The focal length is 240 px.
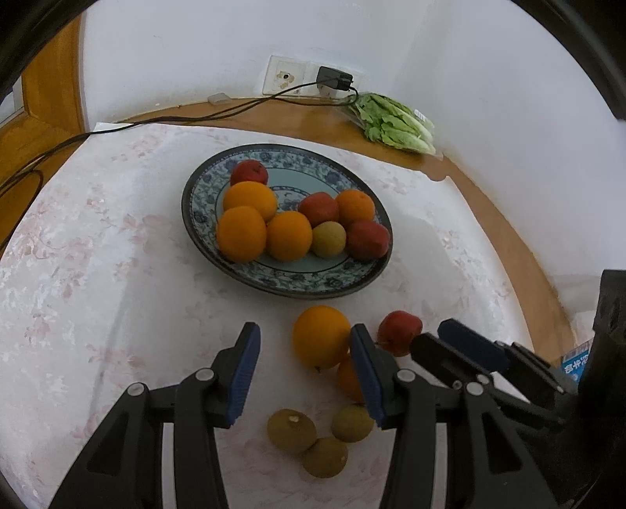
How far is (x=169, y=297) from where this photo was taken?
133 mm

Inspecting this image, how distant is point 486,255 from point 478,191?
1.060 feet

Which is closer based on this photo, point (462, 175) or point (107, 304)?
point (107, 304)

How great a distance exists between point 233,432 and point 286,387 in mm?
41

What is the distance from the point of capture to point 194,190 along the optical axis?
0.167m

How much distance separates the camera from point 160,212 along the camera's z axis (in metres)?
0.165

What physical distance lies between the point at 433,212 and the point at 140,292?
330 mm

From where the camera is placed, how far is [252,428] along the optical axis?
10.6 cm

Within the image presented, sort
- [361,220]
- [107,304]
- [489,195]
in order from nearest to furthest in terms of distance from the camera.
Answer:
[107,304]
[361,220]
[489,195]

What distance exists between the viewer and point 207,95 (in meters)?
0.315

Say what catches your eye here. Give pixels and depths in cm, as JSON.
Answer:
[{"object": "loose orange", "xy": [321, 336], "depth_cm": 11.5}, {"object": "blue-patterned plate", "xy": [313, 280], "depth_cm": 16.2}]

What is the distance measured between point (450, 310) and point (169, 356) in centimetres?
22.9

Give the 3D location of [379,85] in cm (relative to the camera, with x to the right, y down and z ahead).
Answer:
(21.4, -51.0, 50.7)

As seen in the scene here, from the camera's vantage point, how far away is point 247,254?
13.9 cm

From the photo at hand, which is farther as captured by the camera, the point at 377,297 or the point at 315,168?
the point at 315,168

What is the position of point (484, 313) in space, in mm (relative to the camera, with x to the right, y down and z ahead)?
(200, 50, 206)

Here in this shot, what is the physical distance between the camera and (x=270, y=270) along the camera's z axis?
0.519 ft

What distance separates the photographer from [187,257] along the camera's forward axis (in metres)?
0.152
